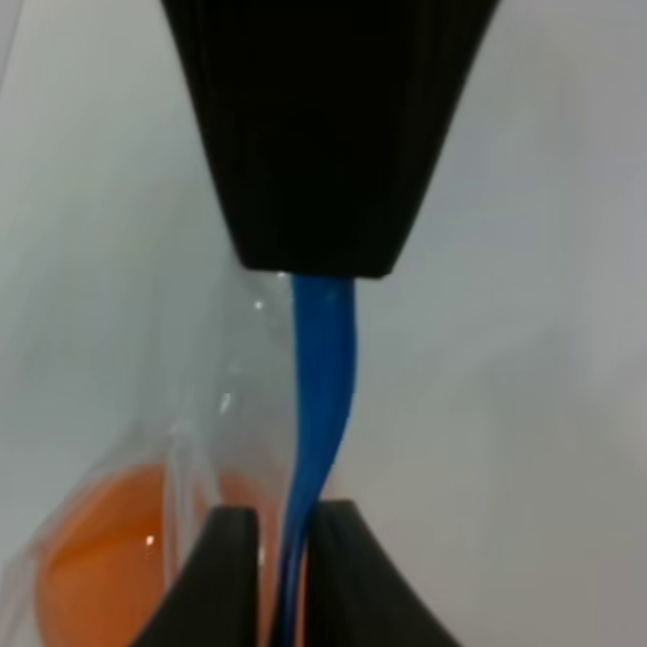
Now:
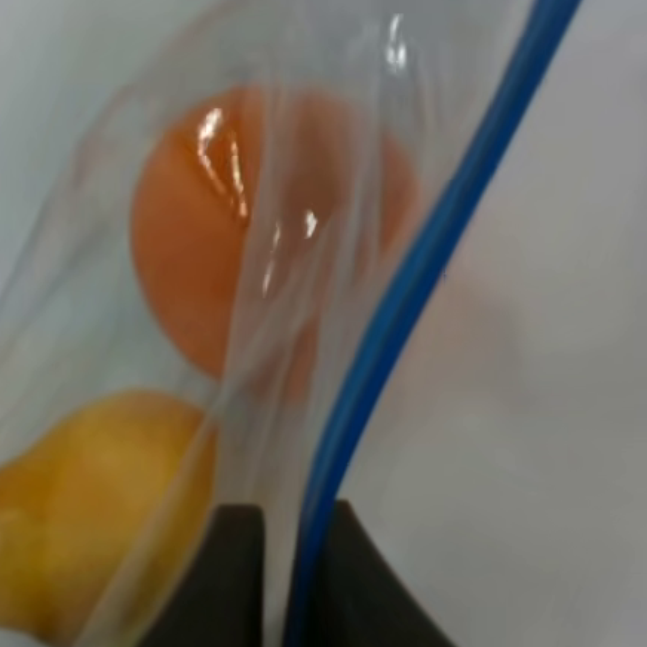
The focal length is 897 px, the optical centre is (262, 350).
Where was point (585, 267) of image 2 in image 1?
[452, 567]
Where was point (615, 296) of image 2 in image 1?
[477, 597]
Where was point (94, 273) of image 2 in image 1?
[45, 523]
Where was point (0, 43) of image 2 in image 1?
out of view
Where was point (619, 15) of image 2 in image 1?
[473, 337]
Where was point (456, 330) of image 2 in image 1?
hidden
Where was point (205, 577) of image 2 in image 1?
on the gripper
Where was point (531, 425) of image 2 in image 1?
out of view
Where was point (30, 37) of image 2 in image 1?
out of view
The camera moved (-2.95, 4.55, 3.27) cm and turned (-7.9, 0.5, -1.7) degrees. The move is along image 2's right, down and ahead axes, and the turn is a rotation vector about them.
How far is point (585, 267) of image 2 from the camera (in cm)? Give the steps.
Match in image 1: (452, 567)
Lens distortion: small
Without the rotation = (452, 567) rotated by (7.9, -0.5, 1.7) degrees = (435, 445)
Disparity in y = 445 − 267 = 178 px
Pixels from centre = 445 − 350 = 95 px
Depth = (focal length × move down − pixels from centre × move ahead) / disparity = (897 × 4.55 − 95 × 3.27) / 178 = (4081.35 − 310.65) / 178 = 3770.7 / 178 = 21.2 cm
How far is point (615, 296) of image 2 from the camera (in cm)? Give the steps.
Match in image 1: (477, 597)
Lens distortion: small
Without the rotation = (477, 597) rotated by (7.9, -0.5, 1.7) degrees = (457, 474)
Disparity in y = 474 − 296 = 178 px
Pixels from centre = 474 − 350 = 124 px
Depth = (focal length × move down − pixels from centre × move ahead) / disparity = (897 × 4.55 − 124 × 3.27) / 178 = (4081.35 − 405.48) / 178 = 3675.87 / 178 = 20.7 cm
